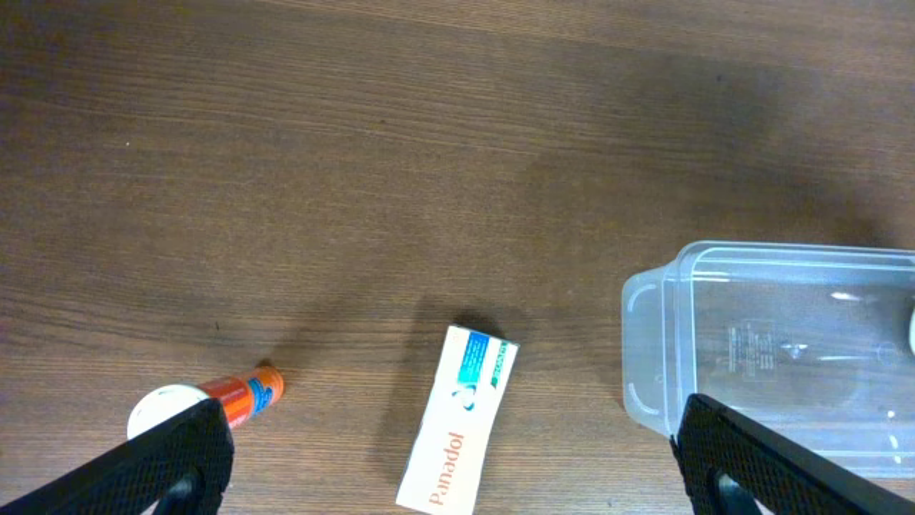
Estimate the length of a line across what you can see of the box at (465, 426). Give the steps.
Real span ≈ 4.5 cm
Opposite edges: (425, 414), (489, 434)
Apparent span = √((489 - 425)² + (434 - 414)²) = 67 px
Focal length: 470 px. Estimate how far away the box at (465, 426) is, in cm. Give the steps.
Depth = focal length × real span / apparent span = 470 × 4.5 / 67 = 31.6 cm
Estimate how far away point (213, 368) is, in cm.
32.2
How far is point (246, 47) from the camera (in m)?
0.362
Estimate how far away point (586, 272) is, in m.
0.366
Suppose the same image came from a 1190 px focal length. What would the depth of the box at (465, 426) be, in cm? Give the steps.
Depth = focal length × real span / apparent span = 1190 × 4.5 / 67 = 79.9 cm
